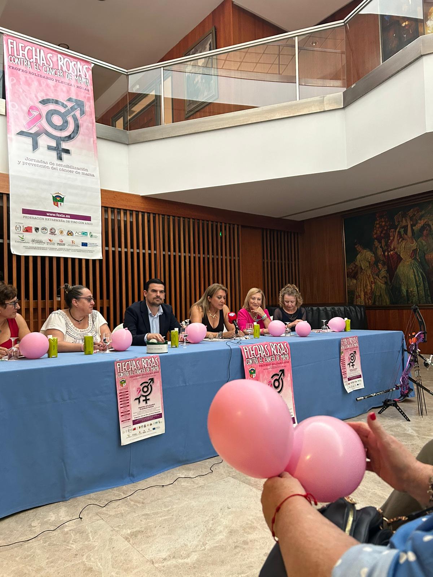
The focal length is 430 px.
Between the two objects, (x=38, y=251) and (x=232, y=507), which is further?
(x=38, y=251)

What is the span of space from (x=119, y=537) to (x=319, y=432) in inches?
51.6

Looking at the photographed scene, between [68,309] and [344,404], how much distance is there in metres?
2.45

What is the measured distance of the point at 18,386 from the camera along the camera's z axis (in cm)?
207

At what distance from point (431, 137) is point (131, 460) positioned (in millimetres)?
4426

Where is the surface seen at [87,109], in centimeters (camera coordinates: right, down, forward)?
(-171, -237, 572)

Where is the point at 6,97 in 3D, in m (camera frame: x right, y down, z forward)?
(-2.47, -2.25, 5.09)

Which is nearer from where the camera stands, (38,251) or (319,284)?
(38,251)

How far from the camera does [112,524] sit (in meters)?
2.00

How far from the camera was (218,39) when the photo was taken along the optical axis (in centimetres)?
774

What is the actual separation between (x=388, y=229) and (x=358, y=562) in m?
8.16

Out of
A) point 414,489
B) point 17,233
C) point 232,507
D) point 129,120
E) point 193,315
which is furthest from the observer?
point 129,120

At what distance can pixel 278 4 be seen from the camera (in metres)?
7.61

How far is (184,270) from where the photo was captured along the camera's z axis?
7320 millimetres

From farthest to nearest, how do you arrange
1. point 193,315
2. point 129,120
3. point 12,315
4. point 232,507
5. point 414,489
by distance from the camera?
point 129,120 → point 193,315 → point 12,315 → point 232,507 → point 414,489

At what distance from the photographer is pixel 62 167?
18.1 ft

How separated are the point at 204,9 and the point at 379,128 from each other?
4671mm

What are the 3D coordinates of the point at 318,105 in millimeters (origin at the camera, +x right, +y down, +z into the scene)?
(1323, -2382, 5609)

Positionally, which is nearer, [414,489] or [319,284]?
[414,489]

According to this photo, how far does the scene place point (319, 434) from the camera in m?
1.03

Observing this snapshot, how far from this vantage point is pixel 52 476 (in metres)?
2.18

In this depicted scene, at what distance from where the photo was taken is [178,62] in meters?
6.21

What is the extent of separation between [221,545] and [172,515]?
0.36m
